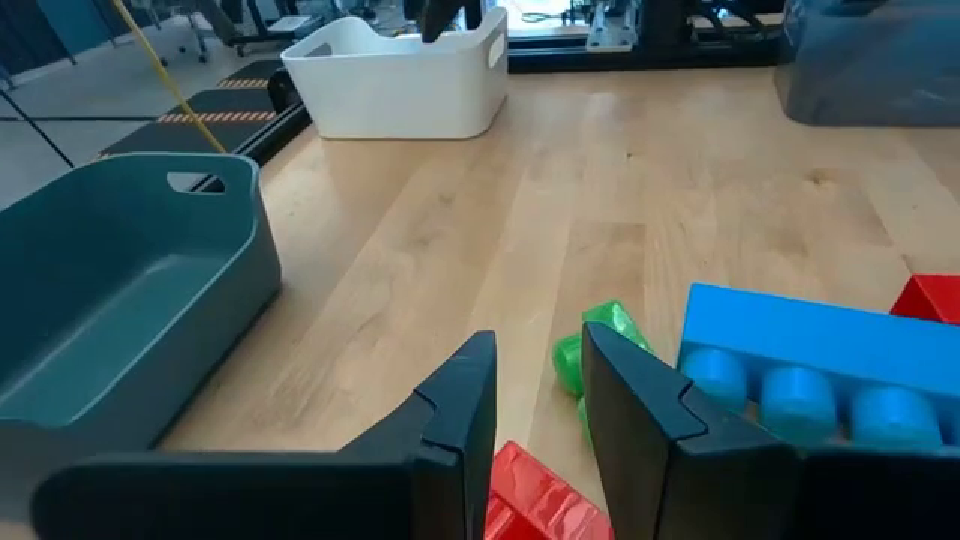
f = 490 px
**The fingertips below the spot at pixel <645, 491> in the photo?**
No.

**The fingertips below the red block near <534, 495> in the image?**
No.

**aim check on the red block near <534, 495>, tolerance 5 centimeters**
no

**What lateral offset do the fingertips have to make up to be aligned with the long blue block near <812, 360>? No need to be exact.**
Relative to the jaws, the side-to-side position of the long blue block near <812, 360> is 12 centimeters right.

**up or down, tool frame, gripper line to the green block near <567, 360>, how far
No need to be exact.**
Seen from the wrist camera, the green block near <567, 360> sits off the gripper axis vertically, at 5 centimeters down.

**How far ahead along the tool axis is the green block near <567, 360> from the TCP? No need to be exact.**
Along the tool axis, the green block near <567, 360> sits beyond the tool tip by 9 centimeters.

